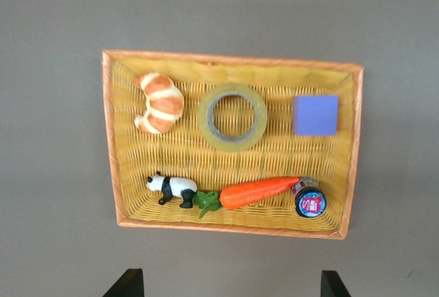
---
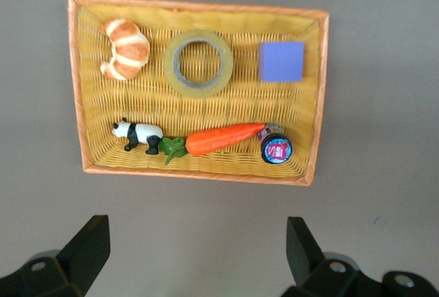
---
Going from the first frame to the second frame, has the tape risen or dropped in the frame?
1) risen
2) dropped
1
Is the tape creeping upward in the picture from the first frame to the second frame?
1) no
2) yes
2
